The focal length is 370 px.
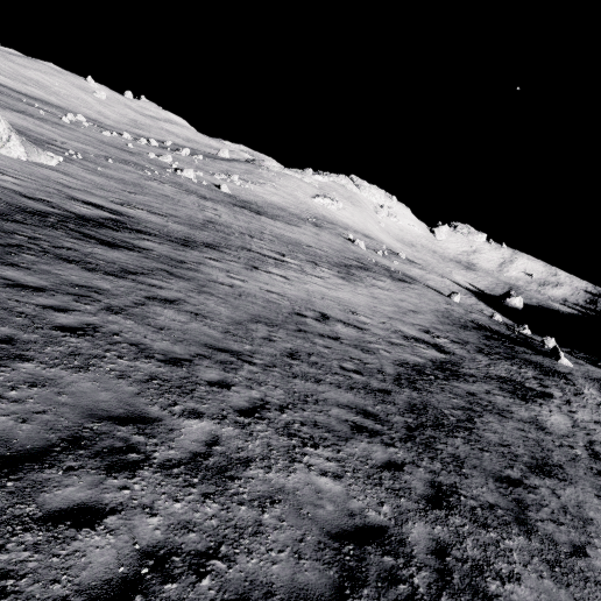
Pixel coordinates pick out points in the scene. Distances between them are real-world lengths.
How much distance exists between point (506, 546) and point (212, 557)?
5.55 metres

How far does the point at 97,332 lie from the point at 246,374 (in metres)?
3.42

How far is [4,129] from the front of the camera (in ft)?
73.8

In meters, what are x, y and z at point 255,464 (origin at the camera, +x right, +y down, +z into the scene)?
(-0.74, 2.73, 6.24)

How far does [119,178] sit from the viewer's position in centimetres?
3307

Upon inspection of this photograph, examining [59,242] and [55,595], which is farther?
[59,242]

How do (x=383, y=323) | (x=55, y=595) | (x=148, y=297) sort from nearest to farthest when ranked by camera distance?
(x=55, y=595)
(x=148, y=297)
(x=383, y=323)

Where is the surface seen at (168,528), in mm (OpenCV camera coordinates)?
(-1561, 2709, 4496)

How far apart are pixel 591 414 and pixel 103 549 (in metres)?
24.0

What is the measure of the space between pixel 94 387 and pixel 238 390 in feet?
9.29

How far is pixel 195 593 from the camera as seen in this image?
153 inches

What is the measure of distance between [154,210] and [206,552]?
25057mm

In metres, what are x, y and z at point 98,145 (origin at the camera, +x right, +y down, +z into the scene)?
(-25.45, -19.65, 48.44)

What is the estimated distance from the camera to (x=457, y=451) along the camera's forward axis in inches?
383

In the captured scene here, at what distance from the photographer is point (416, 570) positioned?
5.36 metres

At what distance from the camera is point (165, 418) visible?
6.47 m

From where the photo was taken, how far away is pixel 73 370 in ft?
22.1

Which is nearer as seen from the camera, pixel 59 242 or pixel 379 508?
pixel 379 508

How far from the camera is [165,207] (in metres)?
28.5

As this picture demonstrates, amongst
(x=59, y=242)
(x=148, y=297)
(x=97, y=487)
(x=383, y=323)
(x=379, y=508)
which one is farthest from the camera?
(x=383, y=323)

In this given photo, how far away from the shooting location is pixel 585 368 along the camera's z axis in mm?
30141

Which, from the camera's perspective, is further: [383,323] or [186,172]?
[186,172]

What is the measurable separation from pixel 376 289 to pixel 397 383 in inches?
780
